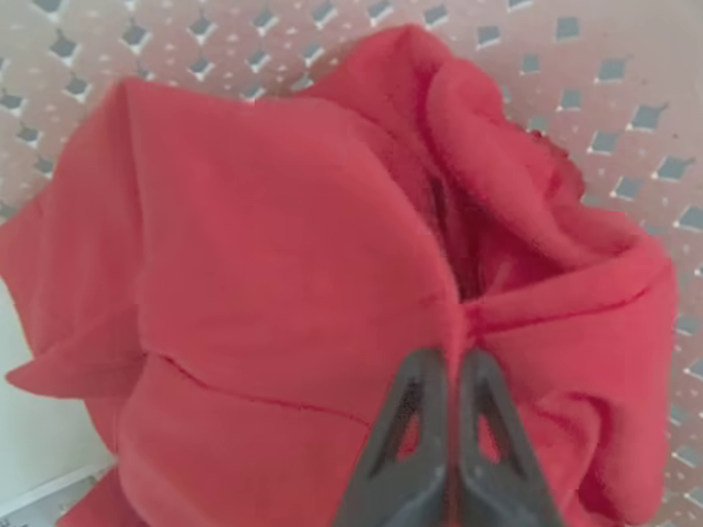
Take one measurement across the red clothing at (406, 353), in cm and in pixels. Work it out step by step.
Actual size ≈ 14.1 cm
Edges: (29, 343), (668, 360)
Apparent size = sqrt((668 - 29)^2 + (360 - 343)^2) = 639 px
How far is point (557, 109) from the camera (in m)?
0.166
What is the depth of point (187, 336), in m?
0.123
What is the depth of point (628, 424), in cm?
13.4
